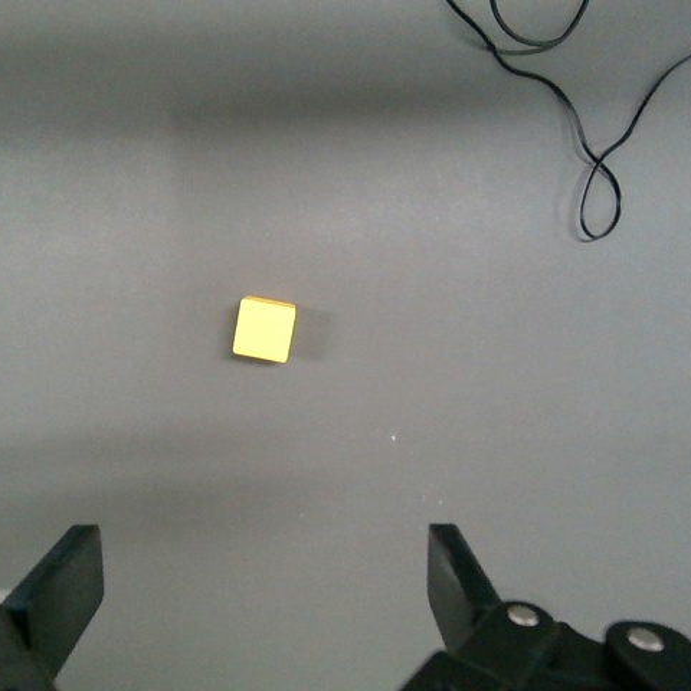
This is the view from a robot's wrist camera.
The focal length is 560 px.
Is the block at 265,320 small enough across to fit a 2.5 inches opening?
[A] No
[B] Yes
B
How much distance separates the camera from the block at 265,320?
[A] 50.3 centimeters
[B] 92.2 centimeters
A
